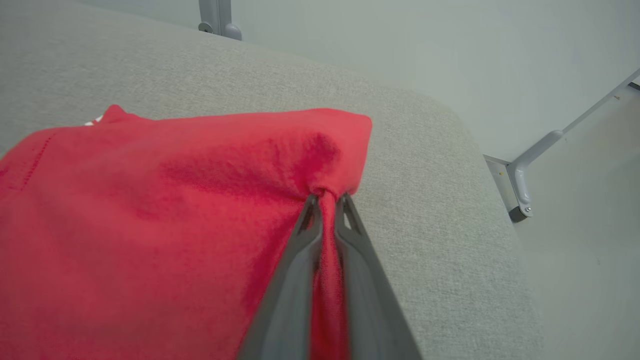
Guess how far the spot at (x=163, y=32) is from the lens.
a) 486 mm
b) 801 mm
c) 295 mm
c
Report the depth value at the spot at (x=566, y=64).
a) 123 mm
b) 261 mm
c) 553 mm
c
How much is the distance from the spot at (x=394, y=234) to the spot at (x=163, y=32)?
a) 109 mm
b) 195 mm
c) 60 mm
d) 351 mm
d
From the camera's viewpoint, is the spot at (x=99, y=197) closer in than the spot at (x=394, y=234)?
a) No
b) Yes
b
